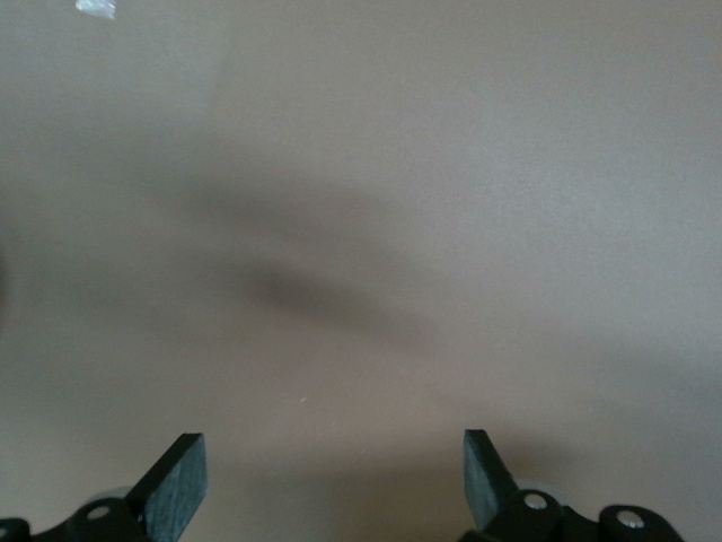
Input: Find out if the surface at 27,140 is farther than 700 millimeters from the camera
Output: No
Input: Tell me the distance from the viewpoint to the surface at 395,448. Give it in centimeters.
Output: Around 33.8 centimeters
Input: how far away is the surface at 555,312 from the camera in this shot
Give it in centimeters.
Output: Around 30.8 centimeters
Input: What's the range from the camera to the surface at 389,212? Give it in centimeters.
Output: Around 30.0 centimeters
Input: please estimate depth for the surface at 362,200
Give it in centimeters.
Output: Around 30.0 centimeters
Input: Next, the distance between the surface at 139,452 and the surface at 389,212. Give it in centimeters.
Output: Around 28.0 centimeters
